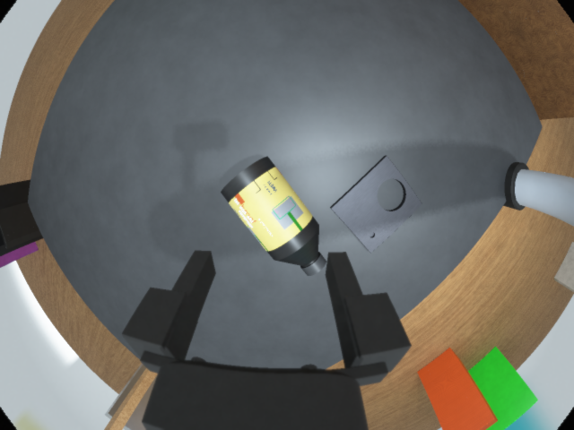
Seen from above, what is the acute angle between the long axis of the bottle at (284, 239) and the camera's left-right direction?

Approximately 53 degrees.

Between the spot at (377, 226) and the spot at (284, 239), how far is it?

Approximately 13cm.

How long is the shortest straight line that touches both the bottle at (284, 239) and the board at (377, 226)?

Approximately 3cm.

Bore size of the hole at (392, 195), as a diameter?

Approximately 4cm.

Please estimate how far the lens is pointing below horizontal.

Approximately 77 degrees.

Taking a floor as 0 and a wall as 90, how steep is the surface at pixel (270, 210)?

Approximately 11 degrees.

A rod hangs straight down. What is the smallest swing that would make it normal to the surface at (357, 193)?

Approximately 1 degree.

